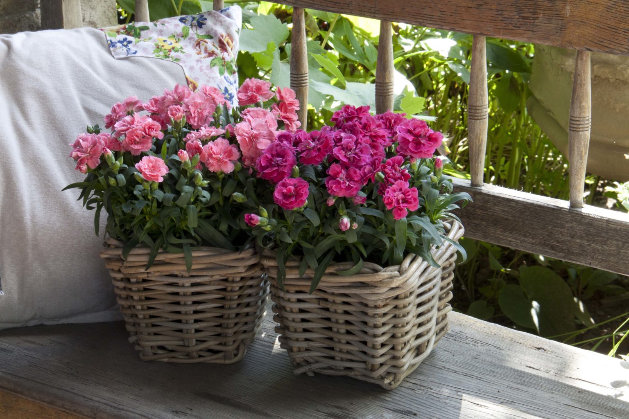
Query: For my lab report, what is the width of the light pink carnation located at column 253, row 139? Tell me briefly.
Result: 4.7 cm
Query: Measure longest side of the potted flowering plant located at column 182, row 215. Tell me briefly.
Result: 27.6 cm, roughly.
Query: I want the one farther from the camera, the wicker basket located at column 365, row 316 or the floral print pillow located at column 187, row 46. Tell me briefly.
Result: That would be the floral print pillow.
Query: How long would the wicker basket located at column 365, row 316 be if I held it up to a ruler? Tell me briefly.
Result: It comes to about 17.5 cm.
